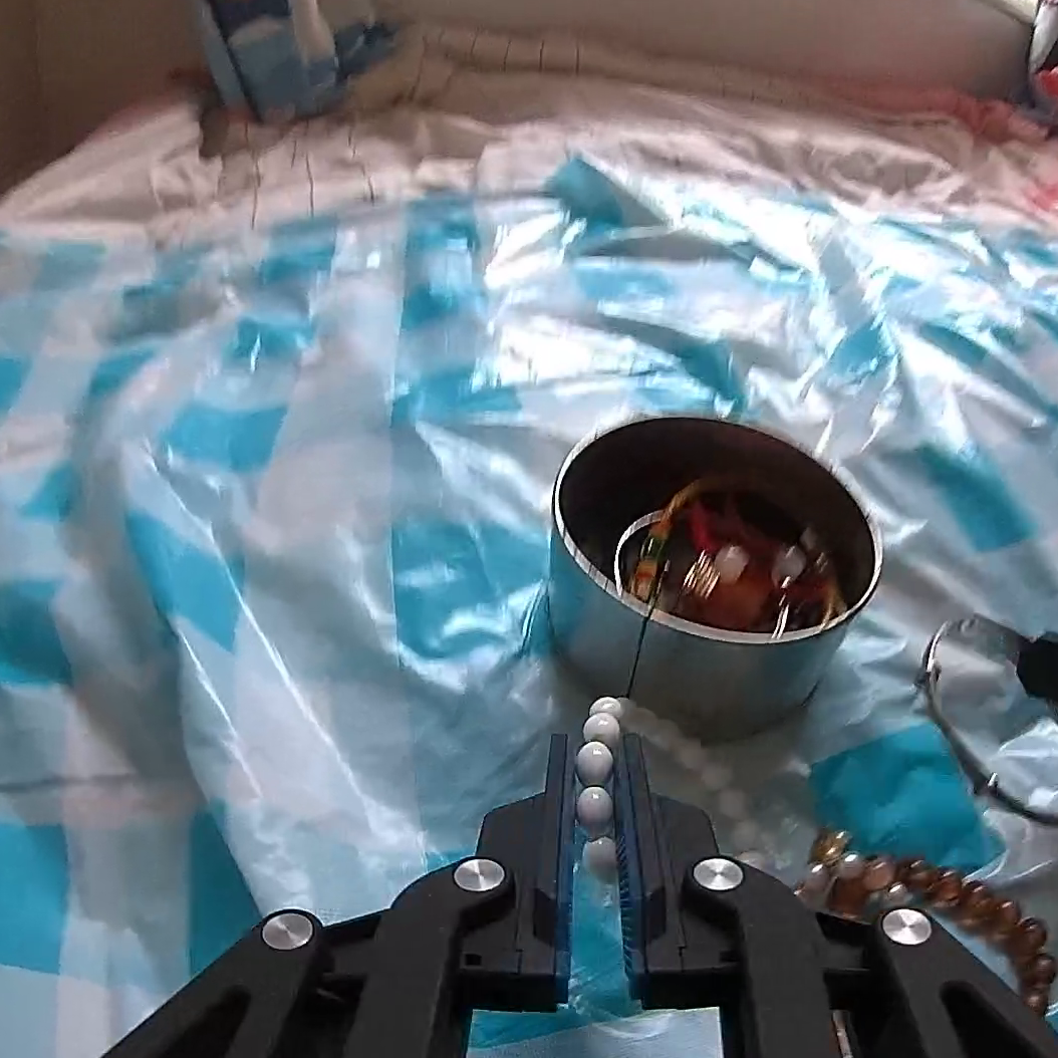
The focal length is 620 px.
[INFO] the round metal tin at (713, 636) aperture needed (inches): 3.4
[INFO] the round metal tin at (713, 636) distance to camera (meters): 0.146
